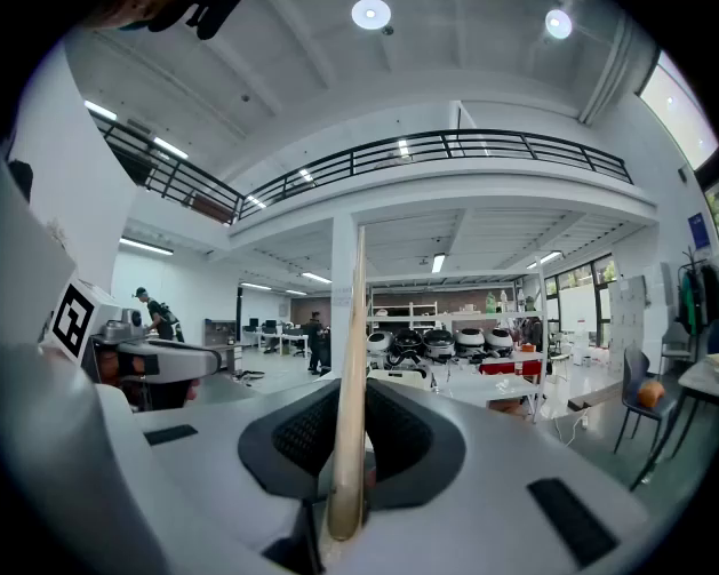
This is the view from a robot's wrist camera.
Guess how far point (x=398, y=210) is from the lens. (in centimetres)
around 182.9 cm

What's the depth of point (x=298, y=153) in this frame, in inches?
around 133.7 in

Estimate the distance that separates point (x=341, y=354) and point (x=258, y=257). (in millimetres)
around 2810 mm

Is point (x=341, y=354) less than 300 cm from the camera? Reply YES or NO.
YES

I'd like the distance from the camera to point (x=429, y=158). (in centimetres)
around 192.5 cm

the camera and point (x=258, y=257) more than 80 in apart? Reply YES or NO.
YES

